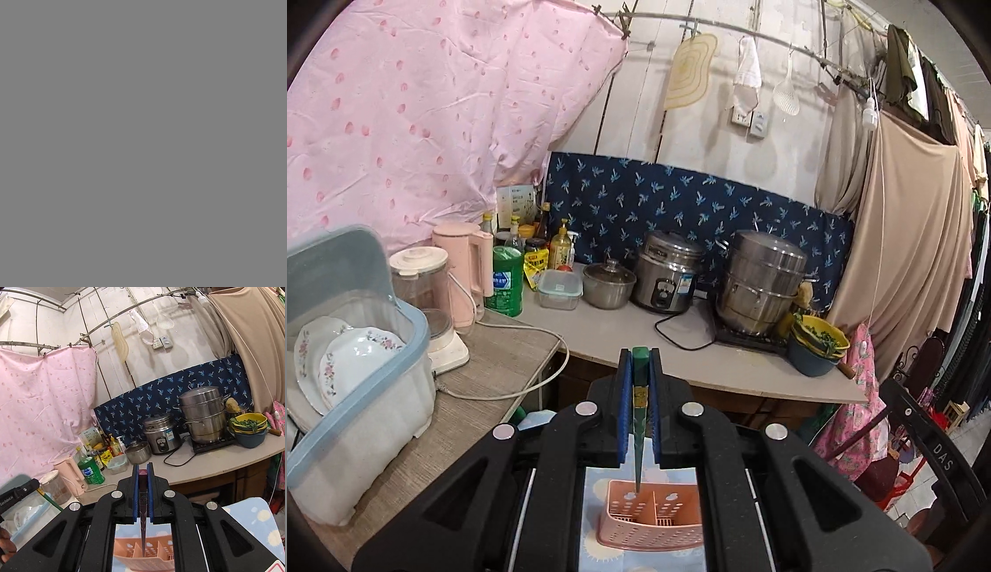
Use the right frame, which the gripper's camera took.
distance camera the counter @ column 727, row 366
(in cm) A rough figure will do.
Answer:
75 cm
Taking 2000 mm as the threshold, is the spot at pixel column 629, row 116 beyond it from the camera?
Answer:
No
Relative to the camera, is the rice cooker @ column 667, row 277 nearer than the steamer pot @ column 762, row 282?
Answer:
No
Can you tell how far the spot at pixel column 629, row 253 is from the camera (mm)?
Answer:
1214 mm
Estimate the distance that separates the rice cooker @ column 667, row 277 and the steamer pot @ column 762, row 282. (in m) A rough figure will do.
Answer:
0.31 m
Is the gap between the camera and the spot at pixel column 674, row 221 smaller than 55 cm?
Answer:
No
